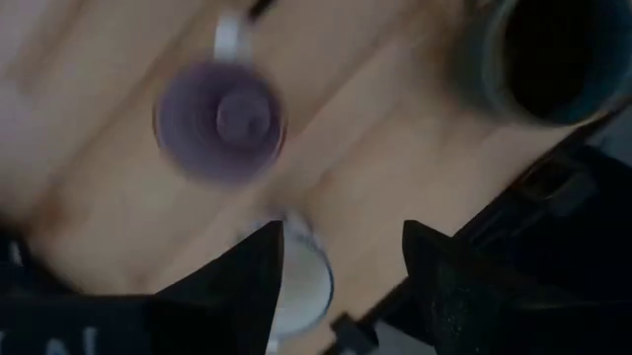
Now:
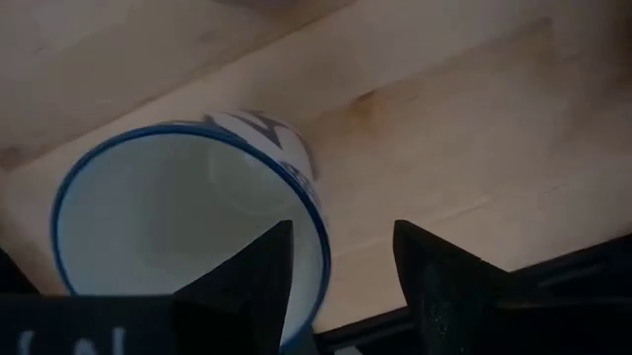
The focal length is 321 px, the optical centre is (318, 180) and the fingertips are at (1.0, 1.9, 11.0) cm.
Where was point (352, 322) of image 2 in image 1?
[365, 314]
